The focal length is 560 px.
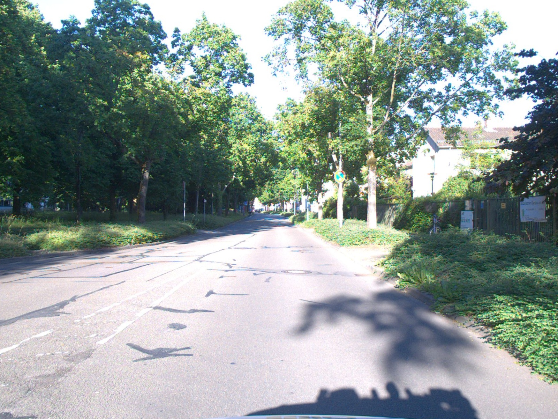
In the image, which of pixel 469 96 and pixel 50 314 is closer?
pixel 50 314

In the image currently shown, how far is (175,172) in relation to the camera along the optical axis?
48602mm

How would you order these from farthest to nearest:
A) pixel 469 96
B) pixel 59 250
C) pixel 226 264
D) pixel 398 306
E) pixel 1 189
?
pixel 1 189, pixel 469 96, pixel 59 250, pixel 226 264, pixel 398 306

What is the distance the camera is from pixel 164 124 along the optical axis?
3106 cm

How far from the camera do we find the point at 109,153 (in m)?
44.4

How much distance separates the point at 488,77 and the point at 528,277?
17.9m

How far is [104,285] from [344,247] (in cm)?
1236

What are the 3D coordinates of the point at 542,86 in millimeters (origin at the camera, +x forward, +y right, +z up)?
(14551, 6840, 3029)

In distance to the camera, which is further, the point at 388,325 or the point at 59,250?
the point at 59,250

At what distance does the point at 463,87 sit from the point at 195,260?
1492 cm

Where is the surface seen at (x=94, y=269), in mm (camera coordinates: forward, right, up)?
(14481, -4729, -1459)

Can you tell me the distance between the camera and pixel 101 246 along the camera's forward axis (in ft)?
74.9

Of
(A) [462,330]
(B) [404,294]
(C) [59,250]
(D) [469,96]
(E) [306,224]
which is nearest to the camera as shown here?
(A) [462,330]

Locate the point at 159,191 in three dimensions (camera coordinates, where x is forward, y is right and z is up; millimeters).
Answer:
(47445, -10062, 1481)

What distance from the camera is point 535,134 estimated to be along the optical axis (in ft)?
50.4

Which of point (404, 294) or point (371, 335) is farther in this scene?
point (404, 294)

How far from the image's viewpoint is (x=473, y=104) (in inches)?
944

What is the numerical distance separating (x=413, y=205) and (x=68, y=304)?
1027 inches

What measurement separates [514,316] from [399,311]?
7.39 ft

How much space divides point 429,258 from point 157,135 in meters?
21.8

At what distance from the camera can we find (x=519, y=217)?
61.8ft

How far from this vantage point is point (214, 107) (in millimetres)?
32016

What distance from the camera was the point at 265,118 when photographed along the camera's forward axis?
7403cm
